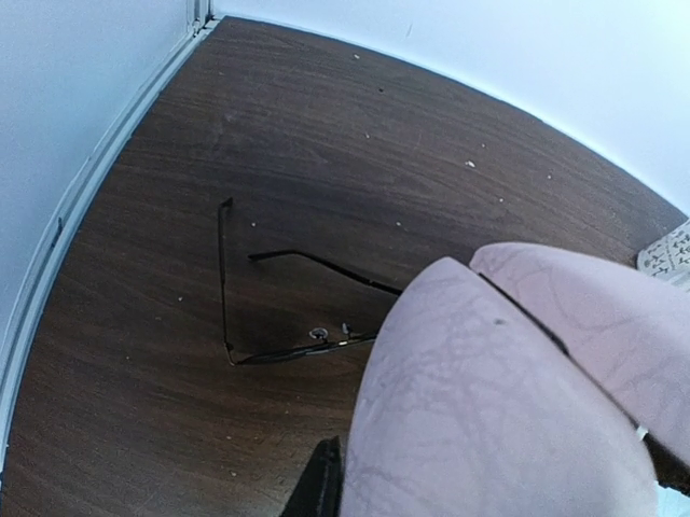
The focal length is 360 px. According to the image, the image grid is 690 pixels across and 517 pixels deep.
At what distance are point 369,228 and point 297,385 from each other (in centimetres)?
14.9

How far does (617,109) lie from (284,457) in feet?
2.253

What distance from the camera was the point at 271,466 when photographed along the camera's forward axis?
0.221 m

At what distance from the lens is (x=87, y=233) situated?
0.247m

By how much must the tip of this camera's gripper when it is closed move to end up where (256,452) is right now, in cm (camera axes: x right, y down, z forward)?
(-6.9, 7.3, 12.9)

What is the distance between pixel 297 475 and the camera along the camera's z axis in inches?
8.77

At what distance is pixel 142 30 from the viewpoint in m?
0.314

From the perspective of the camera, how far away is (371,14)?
427 mm

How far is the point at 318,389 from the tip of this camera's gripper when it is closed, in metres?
0.166

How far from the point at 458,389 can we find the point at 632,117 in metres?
0.684

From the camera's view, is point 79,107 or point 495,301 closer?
point 495,301

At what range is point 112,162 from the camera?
0.278 m

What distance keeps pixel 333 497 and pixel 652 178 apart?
84.0 cm

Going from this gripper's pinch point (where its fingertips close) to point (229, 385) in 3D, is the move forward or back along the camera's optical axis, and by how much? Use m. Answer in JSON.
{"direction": "forward", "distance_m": 0.143}

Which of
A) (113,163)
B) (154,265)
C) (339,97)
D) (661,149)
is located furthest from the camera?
(661,149)

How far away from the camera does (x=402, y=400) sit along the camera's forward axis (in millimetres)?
69

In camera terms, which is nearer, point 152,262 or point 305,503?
point 305,503

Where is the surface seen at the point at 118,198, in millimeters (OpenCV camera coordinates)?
(-205, -62, 266)

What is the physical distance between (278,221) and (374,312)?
0.362 ft

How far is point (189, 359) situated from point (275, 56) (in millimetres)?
366

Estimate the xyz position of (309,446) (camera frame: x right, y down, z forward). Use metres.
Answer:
(-0.031, 0.124, 0.234)

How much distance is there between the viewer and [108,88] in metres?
0.291

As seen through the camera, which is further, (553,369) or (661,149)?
(661,149)

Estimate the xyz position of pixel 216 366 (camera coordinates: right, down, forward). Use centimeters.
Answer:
(-9.8, 6.9, 23.9)

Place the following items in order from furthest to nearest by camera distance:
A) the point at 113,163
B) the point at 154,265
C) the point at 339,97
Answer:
the point at 339,97
the point at 113,163
the point at 154,265

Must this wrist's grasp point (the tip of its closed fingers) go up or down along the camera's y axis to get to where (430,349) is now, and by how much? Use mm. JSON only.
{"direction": "up", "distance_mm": 36}

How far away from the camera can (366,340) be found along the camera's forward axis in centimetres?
27.7
